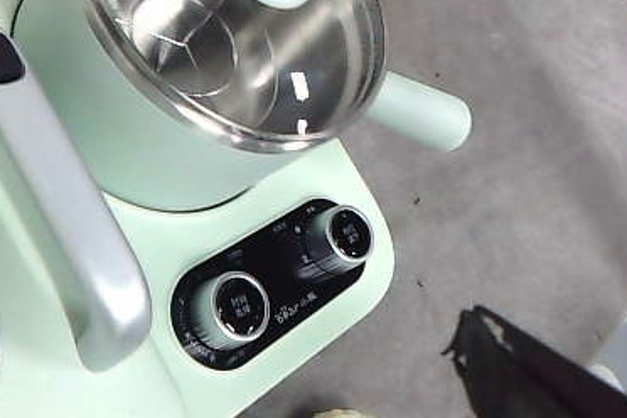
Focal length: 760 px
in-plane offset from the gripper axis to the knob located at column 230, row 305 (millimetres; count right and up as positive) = (-1, -116)
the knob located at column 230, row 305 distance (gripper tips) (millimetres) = 227
